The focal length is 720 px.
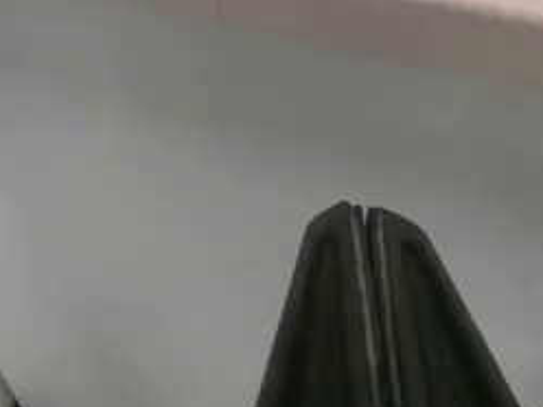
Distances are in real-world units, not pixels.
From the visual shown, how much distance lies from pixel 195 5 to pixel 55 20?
2.11 inches

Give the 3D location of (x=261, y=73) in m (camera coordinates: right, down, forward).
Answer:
(-0.002, -0.035, 0.197)

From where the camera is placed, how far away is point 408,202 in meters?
0.211

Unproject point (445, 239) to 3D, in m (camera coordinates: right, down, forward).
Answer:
(0.054, 0.011, 0.216)

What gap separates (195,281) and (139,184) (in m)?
0.052

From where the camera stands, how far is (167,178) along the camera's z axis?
0.812 ft

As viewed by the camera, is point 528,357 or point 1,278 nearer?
point 528,357

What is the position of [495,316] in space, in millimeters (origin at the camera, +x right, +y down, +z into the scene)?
(75, 38, 232)

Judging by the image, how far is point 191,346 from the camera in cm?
33.0

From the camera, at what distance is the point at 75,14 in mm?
211

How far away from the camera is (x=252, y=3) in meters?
0.178

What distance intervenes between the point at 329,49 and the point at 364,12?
0.013 metres

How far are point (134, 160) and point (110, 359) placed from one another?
0.541 feet

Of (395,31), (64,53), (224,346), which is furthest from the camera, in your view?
(224,346)

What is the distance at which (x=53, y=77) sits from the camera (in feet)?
0.762

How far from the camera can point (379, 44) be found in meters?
0.170

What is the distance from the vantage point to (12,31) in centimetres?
22.5

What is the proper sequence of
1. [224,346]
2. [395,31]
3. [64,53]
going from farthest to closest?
[224,346]
[64,53]
[395,31]

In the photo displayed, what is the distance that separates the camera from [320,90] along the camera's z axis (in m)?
0.194

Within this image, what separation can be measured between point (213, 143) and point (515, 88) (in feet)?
0.317

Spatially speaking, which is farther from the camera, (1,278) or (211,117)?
(1,278)

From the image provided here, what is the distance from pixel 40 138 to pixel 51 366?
0.665 feet

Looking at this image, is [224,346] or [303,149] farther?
[224,346]
